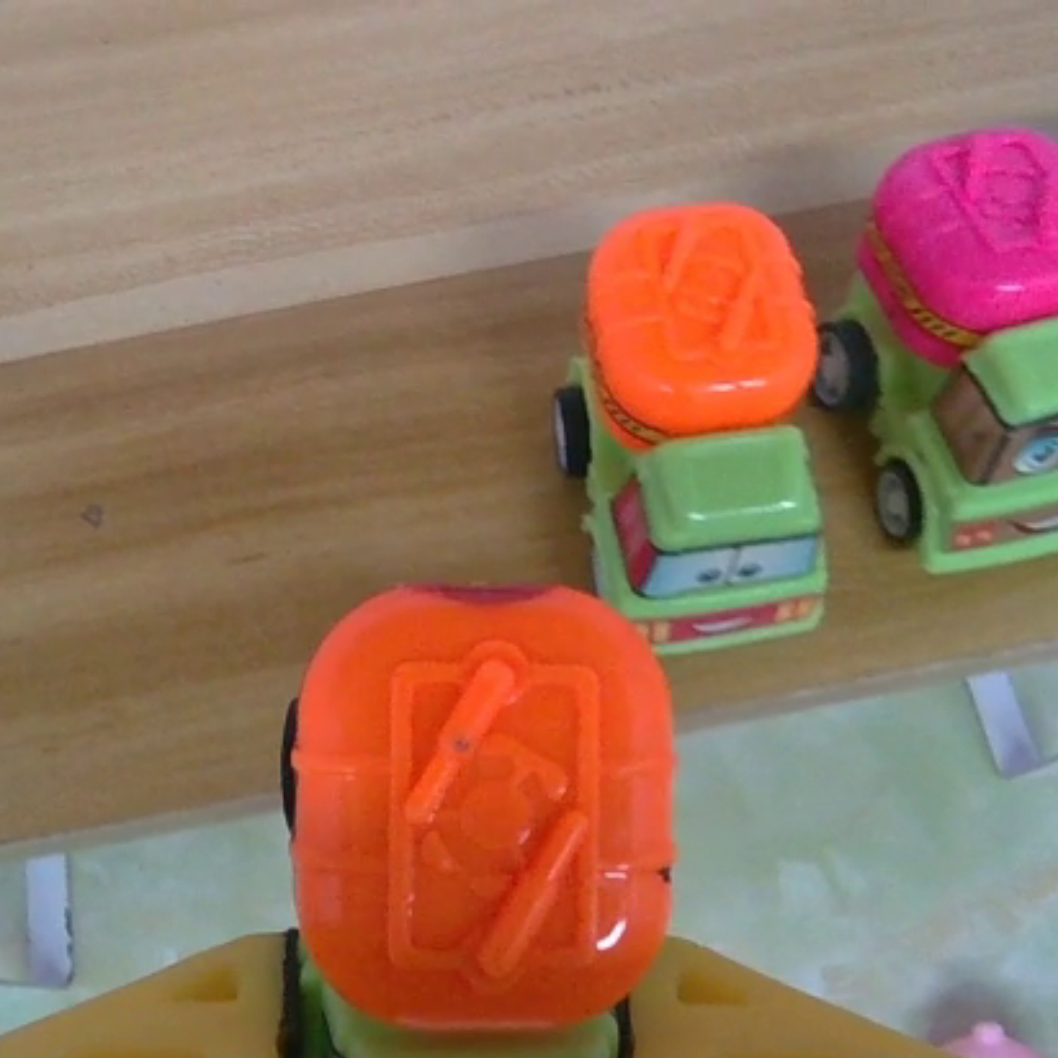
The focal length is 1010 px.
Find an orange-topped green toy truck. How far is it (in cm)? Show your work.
Position in the image: (688, 379)
Edges: (676, 208), (698, 650)
Size in pixels = sqrt((698 - 676)^2 + (650 - 208)^2) = 443 px
True size: about 5.6 cm
Distance = focal length * true size / size in pixels = 1010 * 5.6 / 443 = 12.8 cm
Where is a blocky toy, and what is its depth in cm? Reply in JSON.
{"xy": [482, 1018], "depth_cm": 6.3}
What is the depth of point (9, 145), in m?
0.181
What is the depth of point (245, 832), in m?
0.297
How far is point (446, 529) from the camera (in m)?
0.149
